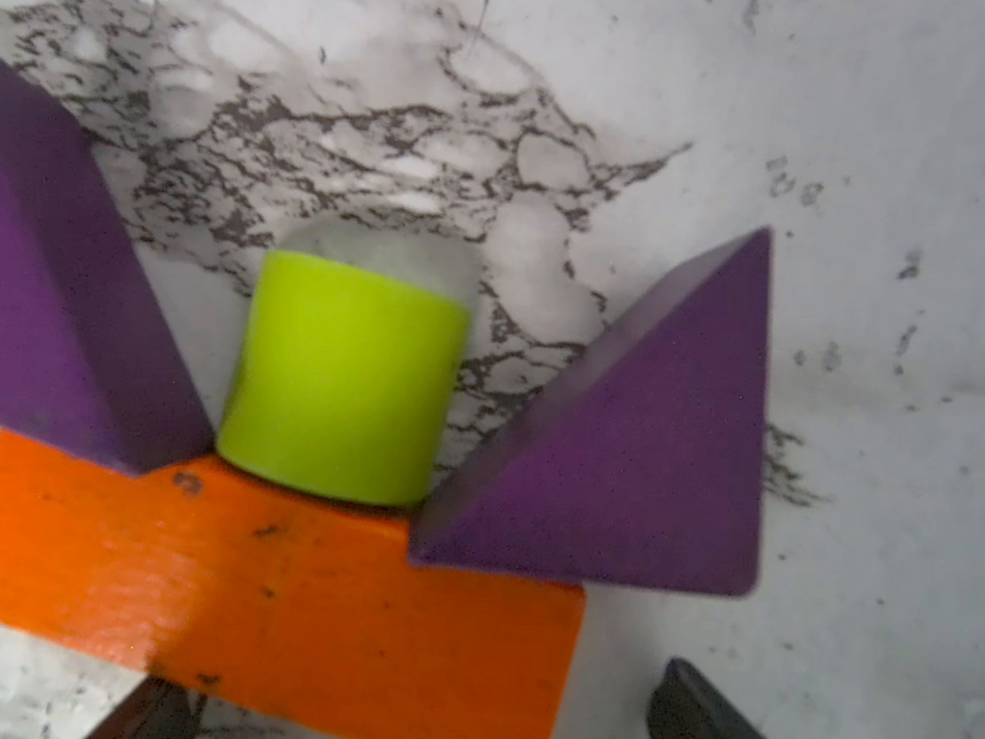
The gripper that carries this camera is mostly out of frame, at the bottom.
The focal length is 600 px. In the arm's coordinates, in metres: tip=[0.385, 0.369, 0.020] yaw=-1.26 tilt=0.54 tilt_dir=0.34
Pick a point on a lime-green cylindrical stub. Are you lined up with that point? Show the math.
Lime-green cylindrical stub: pixel (345, 382)
Going straight down, the gripper lands at: (432, 711)
Offset right in the image ~ -0.013 m
Offset up in the image ~ 0.048 m
Image right, in the arm's axes = (cos(yaw), sin(yaw)) = (cos(-1.26), sin(-1.26)) = (0.306, -0.952)
Image up, in the arm's axes = (-sin(yaw), cos(yaw)) = (0.952, 0.306)
Move = offset right * image right + offset up * image up = -0.013 * (0.306, -0.952) + 0.048 * (0.952, 0.306) = (0.042, 0.027) m
New position = tip + move = (0.385, 0.369) + (0.042, 0.027) = (0.427, 0.396) m
Distance to move = sqrt(0.042**2 + 0.027**2) = 0.050 m
Lined up (within 0.02 m)? 0.050 >= 0.02, so no
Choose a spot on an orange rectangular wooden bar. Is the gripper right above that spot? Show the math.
Orange rectangular wooden bar: pixel (266, 613)
Going straight down, the gripper lands at: (432, 711)
Offset right in the image ~ -0.024 m
Offset up in the image ~ 0.017 m
Image right, in the arm's axes = (cos(yaw), sin(yaw)) = (cos(-1.26), sin(-1.26)) = (0.306, -0.952)
Image up, in the arm's axes = (-sin(yaw), cos(yaw)) = (0.952, 0.306)
Move = offset right * image right + offset up * image up = -0.024 * (0.306, -0.952) + 0.017 * (0.952, 0.306) = (0.009, 0.028) m
New position = tip + move = (0.385, 0.369) + (0.009, 0.028) = (0.394, 0.397) m
Distance to move = sqrt(0.009**2 + 0.028**2) = 0.029 m
Lined up (within 0.02 m)? 0.029 >= 0.02, so no
